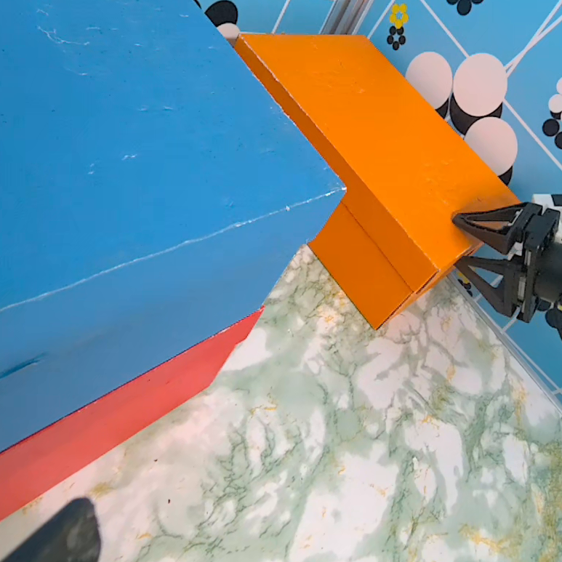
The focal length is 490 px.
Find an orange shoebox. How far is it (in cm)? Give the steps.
Pixel: (389, 244)
Opposite edges: (248, 35), (449, 267)
Apparent size = sqrt((449 - 248)^2 + (267 - 35)^2) = 307 px
Actual size: about 33.5 cm
Distance = focal length * actual size / apparent size = 490 * 33.5 / 307 = 53.5 cm
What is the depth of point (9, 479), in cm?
25.9
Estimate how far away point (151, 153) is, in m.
0.213
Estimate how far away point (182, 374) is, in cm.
33.7
